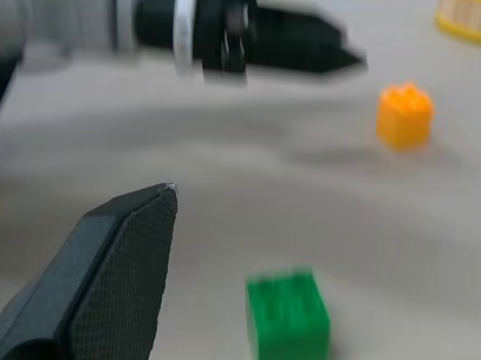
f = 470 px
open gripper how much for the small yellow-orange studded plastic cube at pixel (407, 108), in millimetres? 41mm
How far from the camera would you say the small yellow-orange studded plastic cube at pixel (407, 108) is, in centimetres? 36.3cm
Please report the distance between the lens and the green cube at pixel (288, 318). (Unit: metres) 0.200m
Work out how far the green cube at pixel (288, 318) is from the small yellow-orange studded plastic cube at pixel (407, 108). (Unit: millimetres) 214mm
